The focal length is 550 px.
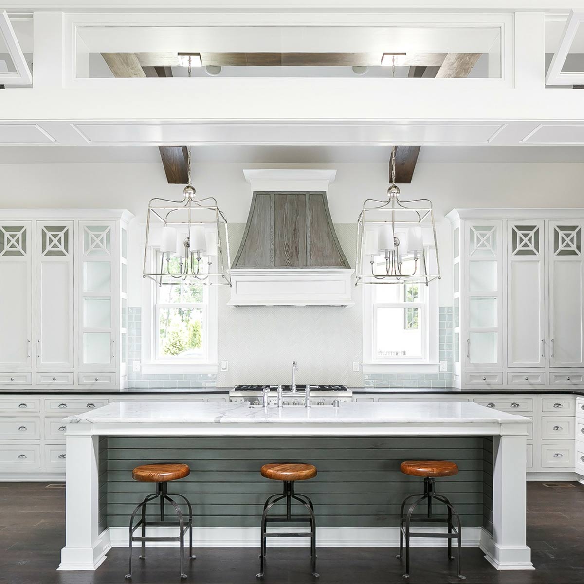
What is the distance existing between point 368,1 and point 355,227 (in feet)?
13.9

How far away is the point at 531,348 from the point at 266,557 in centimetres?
358

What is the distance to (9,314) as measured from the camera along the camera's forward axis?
5.64 meters

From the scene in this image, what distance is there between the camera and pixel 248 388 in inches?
219

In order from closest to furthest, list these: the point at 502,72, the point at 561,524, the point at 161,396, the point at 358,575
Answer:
the point at 502,72, the point at 358,575, the point at 561,524, the point at 161,396

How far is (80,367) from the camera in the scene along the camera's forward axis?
5559mm

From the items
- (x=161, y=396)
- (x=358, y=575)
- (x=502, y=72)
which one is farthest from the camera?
(x=161, y=396)

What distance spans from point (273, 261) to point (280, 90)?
357 centimetres

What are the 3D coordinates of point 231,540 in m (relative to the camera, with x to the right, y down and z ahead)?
(-0.41, 1.70, 3.75)

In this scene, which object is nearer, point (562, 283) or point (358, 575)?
point (358, 575)

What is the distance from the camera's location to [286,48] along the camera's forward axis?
1.97m

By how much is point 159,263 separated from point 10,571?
340 cm

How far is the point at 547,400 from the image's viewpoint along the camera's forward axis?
5512mm

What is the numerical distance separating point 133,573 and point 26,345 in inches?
121

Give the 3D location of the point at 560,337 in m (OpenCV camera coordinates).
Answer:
(2.80, 0.47, 5.71)

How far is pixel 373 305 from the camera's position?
6.15m

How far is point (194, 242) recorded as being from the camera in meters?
3.68

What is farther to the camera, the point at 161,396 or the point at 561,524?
the point at 161,396

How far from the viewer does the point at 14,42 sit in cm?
188

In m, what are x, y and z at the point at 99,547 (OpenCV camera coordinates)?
(-1.24, 1.65, 3.54)

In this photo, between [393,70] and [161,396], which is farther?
[161,396]

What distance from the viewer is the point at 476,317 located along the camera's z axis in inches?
226

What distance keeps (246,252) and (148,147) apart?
160cm
